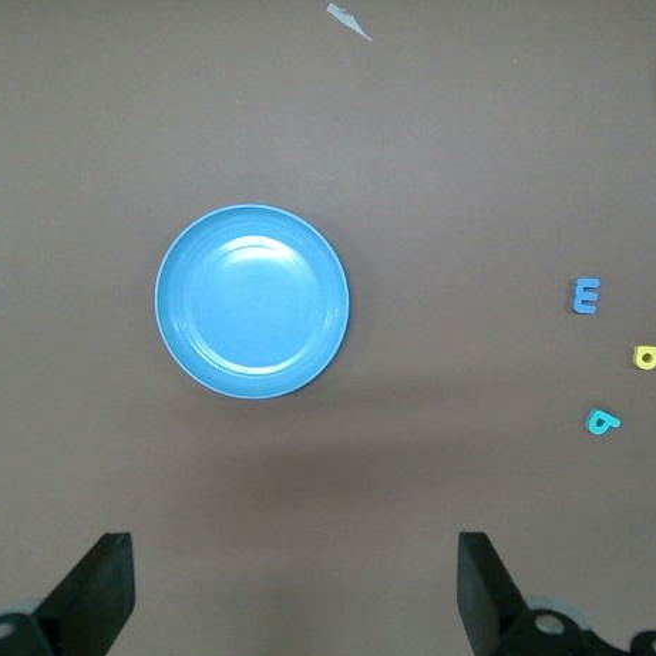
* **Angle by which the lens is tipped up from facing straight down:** 7°
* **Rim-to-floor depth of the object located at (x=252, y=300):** 1.7 cm
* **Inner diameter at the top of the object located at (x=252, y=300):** 18.5 cm
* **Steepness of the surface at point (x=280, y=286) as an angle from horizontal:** 1°
